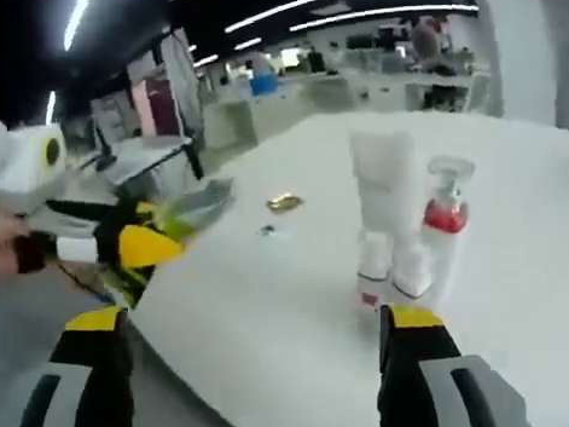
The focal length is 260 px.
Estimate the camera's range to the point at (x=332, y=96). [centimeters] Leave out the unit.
203

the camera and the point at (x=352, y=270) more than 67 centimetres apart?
nope

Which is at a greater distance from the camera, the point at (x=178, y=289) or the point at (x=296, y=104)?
point at (x=296, y=104)

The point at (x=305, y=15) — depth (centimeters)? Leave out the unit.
366

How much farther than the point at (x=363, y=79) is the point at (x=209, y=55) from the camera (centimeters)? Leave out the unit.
211

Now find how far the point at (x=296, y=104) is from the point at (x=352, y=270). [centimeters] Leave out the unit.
260

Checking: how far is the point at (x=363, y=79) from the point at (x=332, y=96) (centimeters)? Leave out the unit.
48

